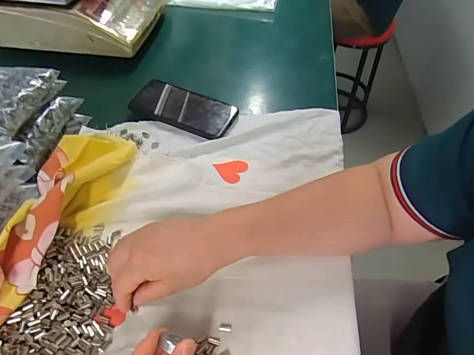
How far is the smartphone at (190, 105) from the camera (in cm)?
51.3
